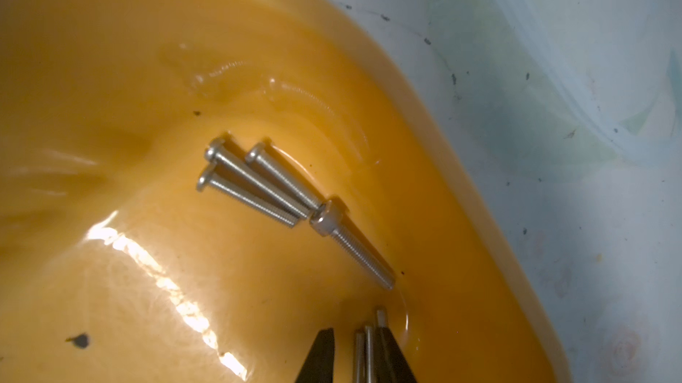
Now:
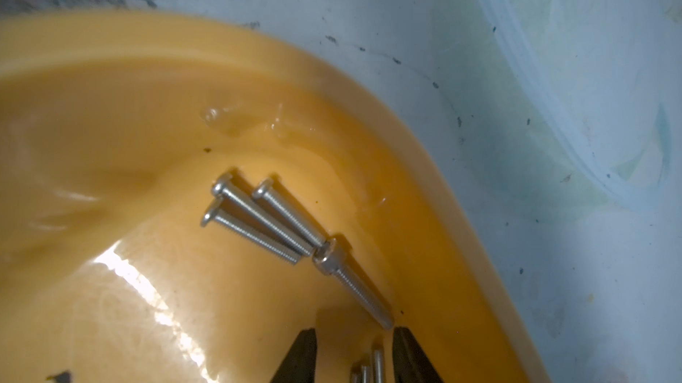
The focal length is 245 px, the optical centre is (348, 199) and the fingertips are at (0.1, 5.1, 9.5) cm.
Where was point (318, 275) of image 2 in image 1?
[316, 237]
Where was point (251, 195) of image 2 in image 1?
[244, 159]
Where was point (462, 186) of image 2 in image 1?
[460, 146]
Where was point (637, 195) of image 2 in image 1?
[648, 150]
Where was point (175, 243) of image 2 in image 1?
[175, 210]
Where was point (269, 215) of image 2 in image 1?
[263, 179]
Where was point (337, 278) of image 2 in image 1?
[334, 238]
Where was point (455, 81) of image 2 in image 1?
[448, 36]
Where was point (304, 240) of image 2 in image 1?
[300, 203]
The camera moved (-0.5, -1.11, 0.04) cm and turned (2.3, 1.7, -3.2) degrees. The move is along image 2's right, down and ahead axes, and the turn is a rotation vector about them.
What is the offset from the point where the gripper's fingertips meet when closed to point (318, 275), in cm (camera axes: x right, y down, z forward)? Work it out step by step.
In image 1: (316, 237)
Lens distortion: small, but non-square pixels can throw off triangulation
Depth by eye ≈ 10.5 cm
Right of the camera ≈ -1.3 cm
Down from the camera ≈ 3.1 cm
From the fingertips = (right, down, depth) - fingertips = (-1.3, 3.1, 10.5) - (0.1, 5.1, 9.5) = (-1.4, -2.0, 1.0) cm
Between the fingers? no
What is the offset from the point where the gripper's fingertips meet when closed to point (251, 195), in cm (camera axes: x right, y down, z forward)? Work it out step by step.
In image 1: (244, 159)
Lens distortion: small
Corrected for the turn = (244, 159) rotated by (-2.3, -1.7, 3.2) degrees = (238, 163)
Disparity in y = 163 - 195 = -32 px
Pixels from centre = 163 - 199 = -36 px
Depth = (focal length × move down - pixels from centre × move ahead) / disparity = (245 × (-1.11) - (-36) × 0.04) / (-32) = (-271.95 - (-1.44)) / (-32) = -270.51 / (-32) = 8.5 cm
Right of the camera = (x - centre x) × depth / focal length = (251 - 348) × 8.5 / 245 = -3.4 cm
Down from the camera = (y - centre y) × depth / focal length = (195 - 199) × 8.5 / 245 = -0.1 cm
From the fingertips = (right, down, depth) - fingertips = (-3.4, -0.1, 8.5) - (0.1, 5.1, 9.5) = (-3.5, -5.2, -1.0) cm
Between the fingers? no
